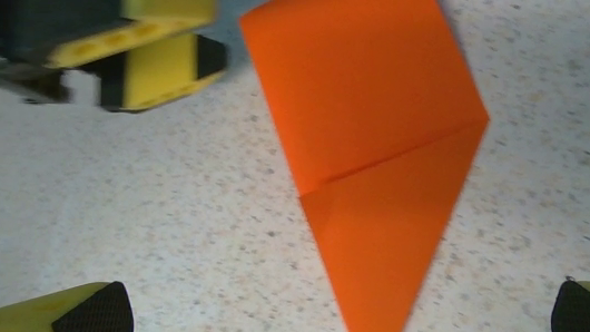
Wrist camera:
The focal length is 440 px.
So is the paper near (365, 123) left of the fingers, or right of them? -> right
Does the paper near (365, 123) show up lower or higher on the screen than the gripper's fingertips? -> higher
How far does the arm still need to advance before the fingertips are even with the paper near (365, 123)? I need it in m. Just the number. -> 0.129
